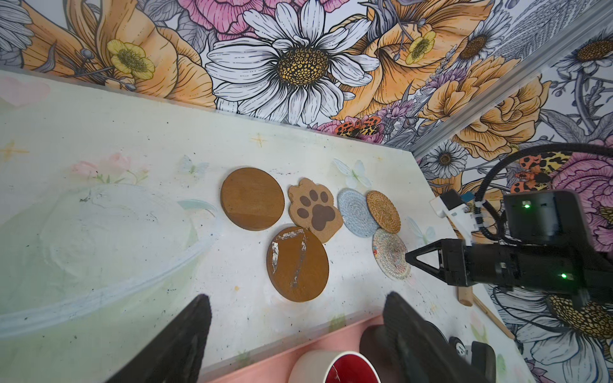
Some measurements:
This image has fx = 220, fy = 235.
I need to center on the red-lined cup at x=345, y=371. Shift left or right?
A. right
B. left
A. right
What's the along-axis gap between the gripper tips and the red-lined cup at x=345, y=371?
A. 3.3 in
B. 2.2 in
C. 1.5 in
A. 3.3 in
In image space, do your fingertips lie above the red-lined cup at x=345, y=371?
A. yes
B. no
A. yes
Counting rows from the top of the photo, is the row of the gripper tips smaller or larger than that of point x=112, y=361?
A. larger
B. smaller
B. smaller
